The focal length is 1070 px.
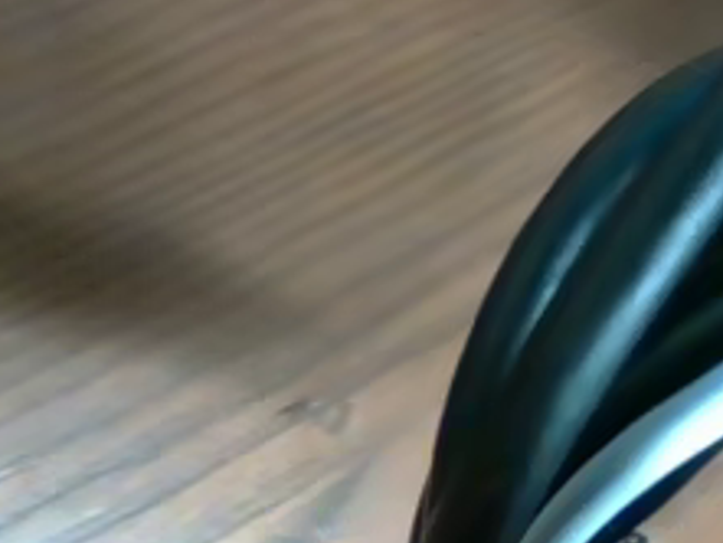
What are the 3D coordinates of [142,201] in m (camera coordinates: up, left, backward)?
(0.013, 0.040, -0.201)

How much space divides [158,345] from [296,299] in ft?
0.093

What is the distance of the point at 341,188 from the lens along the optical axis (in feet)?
0.718

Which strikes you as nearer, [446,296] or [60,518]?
[60,518]

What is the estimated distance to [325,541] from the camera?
216mm

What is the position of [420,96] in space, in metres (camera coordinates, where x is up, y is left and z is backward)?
(0.038, -0.013, -0.227)

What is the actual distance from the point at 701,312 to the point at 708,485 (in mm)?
201

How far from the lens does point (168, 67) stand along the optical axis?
7.99 inches

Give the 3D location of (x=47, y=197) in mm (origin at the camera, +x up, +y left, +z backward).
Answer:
(13, 54, -193)

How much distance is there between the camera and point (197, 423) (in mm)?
205

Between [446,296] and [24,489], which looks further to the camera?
[446,296]

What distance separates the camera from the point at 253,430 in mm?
209

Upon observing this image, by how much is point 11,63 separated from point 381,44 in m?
0.074

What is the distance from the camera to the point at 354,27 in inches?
8.69

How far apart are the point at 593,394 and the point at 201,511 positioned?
0.463ft

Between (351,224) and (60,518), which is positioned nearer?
(60,518)

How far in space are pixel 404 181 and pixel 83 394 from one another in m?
0.077

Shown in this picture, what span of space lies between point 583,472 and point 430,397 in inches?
5.92

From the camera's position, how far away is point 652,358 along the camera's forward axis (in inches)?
3.11

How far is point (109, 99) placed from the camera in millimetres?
198

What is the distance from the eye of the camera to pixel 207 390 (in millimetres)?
206
